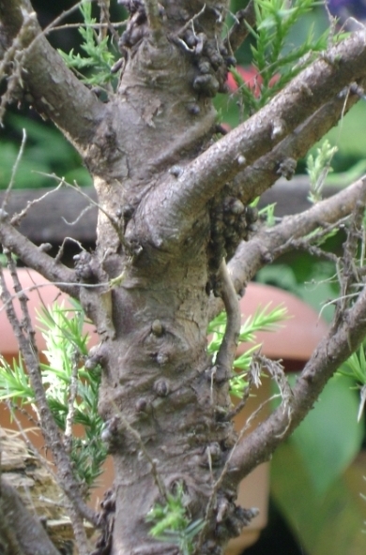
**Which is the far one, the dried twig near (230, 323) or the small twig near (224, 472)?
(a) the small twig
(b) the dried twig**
(b) the dried twig

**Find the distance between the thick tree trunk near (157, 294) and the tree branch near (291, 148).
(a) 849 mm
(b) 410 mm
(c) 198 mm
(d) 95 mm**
(d) 95 mm

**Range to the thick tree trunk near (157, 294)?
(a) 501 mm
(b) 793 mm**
(a) 501 mm

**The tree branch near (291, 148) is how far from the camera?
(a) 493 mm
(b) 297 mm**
(a) 493 mm

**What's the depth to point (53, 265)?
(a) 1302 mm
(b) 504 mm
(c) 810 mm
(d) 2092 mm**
(b) 504 mm

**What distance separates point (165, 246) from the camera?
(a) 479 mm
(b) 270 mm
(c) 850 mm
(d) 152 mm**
(a) 479 mm

